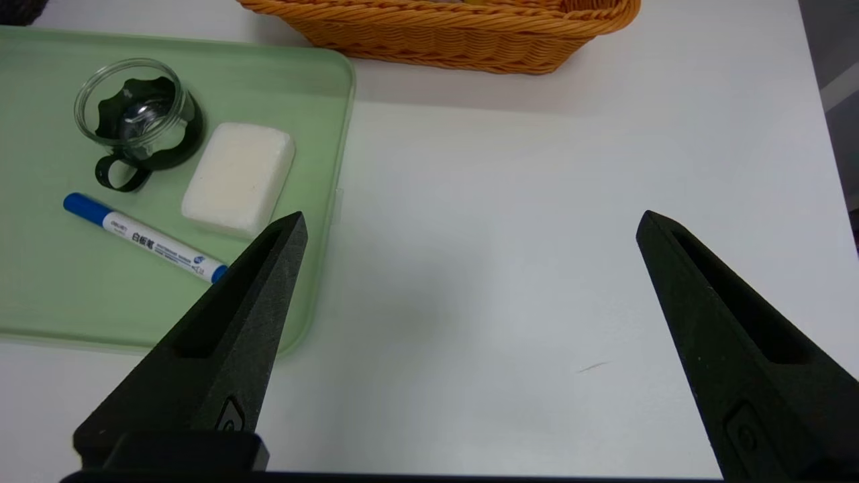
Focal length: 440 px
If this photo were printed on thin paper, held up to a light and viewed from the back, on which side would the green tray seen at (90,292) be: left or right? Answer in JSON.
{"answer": "right"}

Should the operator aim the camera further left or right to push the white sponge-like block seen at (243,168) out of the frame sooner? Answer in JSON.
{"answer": "right"}

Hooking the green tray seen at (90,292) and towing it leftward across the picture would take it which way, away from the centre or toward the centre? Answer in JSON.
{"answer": "away from the centre"}

